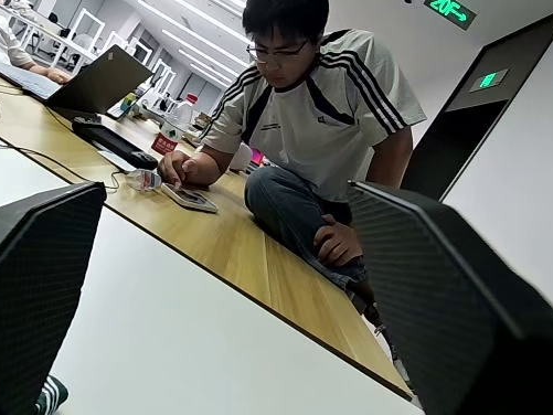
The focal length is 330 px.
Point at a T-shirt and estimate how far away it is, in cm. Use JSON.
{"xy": [317, 128], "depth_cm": 94.2}
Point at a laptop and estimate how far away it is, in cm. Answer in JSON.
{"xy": [116, 73], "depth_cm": 95.8}
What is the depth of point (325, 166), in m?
0.991
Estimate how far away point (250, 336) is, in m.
0.387
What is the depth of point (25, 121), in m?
0.633
